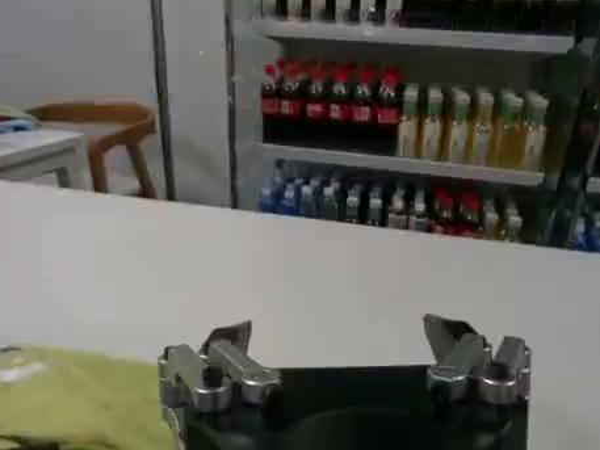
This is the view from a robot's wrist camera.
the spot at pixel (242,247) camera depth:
57 cm
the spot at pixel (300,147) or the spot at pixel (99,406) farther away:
the spot at pixel (300,147)
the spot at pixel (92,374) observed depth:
35 cm
